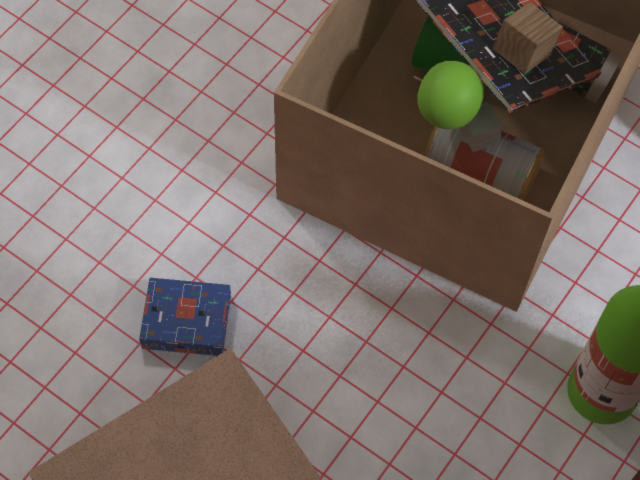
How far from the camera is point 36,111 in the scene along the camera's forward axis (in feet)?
5.050

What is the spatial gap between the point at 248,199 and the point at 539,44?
1.223 ft

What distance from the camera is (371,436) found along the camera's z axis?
4.482 feet

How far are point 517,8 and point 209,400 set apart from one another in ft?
1.803

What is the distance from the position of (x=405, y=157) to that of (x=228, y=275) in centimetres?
28.0

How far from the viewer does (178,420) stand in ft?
4.299

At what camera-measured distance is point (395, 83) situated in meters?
1.562

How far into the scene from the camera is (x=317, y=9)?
1613 millimetres

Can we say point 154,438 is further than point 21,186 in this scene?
No

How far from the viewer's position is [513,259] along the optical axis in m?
1.339

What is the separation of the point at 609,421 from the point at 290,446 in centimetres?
34.0

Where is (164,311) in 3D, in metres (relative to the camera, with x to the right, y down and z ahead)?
(-0.166, 0.076, 1.396)

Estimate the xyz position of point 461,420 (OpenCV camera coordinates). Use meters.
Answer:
(0.149, 0.190, 1.376)

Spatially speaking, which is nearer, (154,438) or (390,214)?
(154,438)

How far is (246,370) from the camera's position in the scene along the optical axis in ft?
4.583

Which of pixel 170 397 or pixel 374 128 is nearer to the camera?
pixel 170 397

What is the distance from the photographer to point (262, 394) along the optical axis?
1.324 metres
